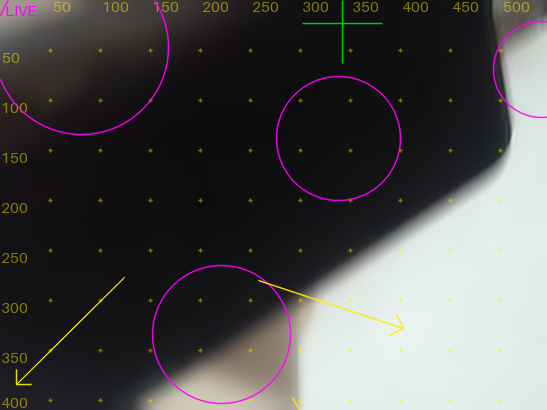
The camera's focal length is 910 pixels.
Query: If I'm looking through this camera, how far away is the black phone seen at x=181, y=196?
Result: 230 mm.
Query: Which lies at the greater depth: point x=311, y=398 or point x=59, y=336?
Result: Point x=311, y=398.
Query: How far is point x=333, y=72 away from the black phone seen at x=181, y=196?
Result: 50 mm.
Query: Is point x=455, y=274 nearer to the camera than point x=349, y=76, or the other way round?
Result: Point x=349, y=76.
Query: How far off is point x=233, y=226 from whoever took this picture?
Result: 239 mm.
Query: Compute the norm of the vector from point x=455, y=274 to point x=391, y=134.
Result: 128 mm.
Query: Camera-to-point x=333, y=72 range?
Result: 235 mm.
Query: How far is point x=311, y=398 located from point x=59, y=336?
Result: 195 mm.
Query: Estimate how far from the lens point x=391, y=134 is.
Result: 251 mm.
